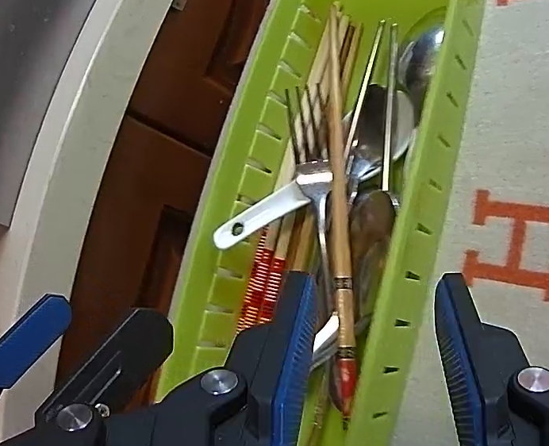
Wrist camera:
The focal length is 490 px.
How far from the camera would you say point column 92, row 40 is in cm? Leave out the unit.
30.5

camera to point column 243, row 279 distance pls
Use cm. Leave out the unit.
27.2

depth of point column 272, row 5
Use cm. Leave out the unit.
26.5

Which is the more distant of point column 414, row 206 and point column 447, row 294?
point column 414, row 206

